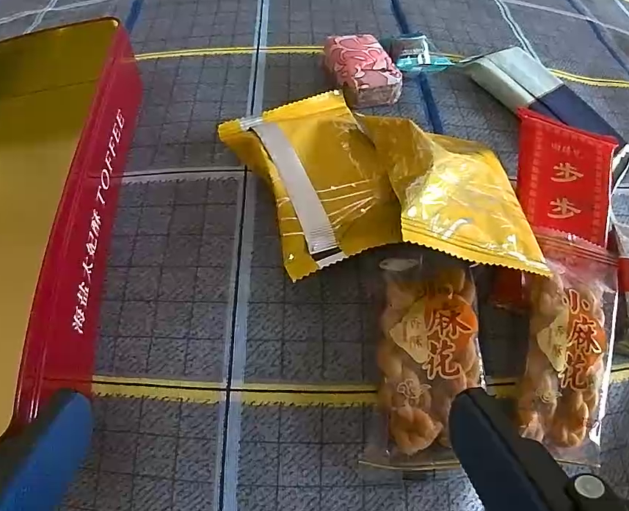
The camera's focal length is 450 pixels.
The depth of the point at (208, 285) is 19 cm.
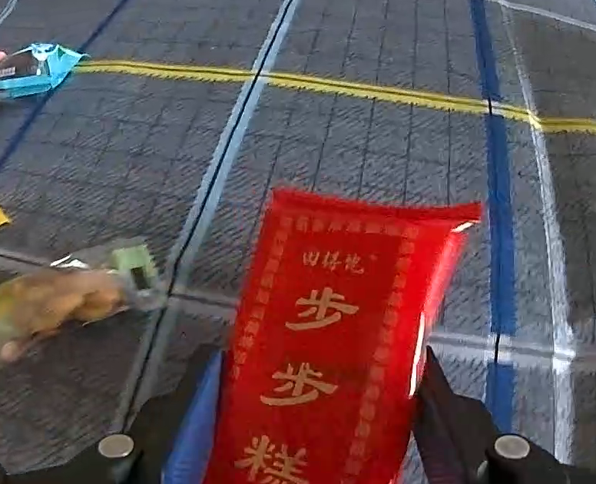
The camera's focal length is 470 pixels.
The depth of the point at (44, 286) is 13 cm.
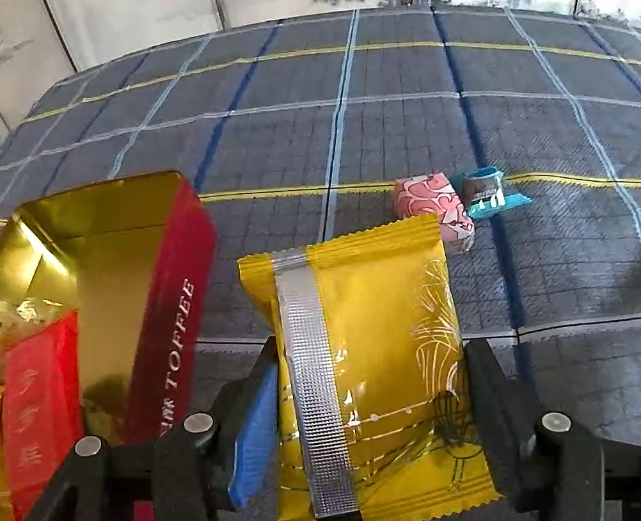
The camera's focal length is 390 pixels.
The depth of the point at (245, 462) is 7 cm.
